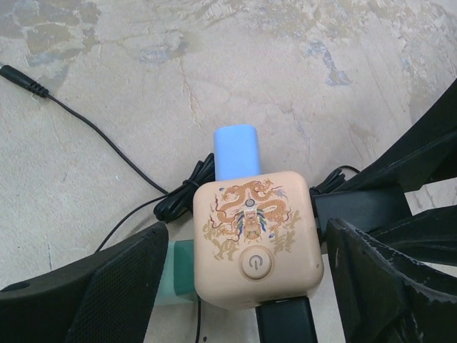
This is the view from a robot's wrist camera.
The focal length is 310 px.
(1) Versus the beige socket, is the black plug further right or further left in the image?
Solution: left
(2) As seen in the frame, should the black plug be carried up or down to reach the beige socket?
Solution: down
